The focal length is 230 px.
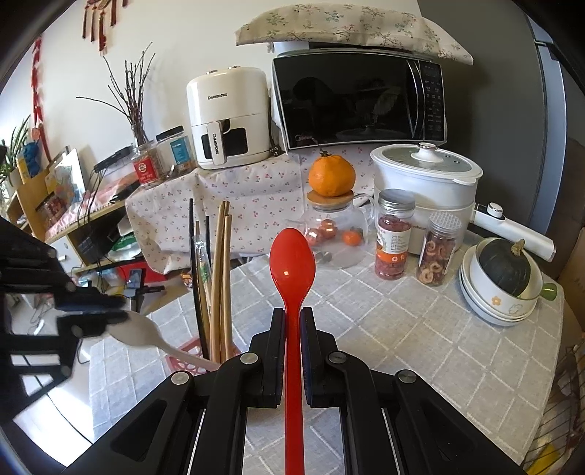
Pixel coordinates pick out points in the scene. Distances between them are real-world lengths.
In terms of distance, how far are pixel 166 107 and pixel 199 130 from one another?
36.4 cm

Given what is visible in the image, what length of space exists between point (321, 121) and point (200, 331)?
1.651ft

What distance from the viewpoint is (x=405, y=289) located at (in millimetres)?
348

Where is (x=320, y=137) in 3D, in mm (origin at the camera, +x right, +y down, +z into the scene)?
(64, -291, 493)

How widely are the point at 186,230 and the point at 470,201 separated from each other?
0.745m

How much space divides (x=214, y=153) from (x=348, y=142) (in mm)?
338

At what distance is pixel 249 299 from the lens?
0.387 metres

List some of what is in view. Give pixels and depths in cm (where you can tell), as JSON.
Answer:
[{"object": "white plastic spoon", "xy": [137, 331], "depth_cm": 13.4}, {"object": "red plastic spoon", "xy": [293, 270], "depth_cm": 12.4}, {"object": "glass teapot", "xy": [336, 238]}, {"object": "grey checked tablecloth", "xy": [402, 329], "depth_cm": 29.2}]

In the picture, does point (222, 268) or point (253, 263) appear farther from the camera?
point (253, 263)

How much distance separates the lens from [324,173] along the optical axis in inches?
13.35

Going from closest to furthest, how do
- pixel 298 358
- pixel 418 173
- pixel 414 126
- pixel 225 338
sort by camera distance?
pixel 298 358, pixel 225 338, pixel 418 173, pixel 414 126

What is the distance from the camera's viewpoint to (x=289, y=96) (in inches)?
16.58

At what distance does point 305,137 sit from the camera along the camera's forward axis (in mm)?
488

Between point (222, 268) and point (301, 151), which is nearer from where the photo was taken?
point (222, 268)

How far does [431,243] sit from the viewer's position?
31.3 centimetres

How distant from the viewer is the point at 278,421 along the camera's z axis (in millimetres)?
220

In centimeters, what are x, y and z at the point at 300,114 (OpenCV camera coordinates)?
(1.4, -33.4, 45.2)

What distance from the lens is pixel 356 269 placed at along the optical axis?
0.406m
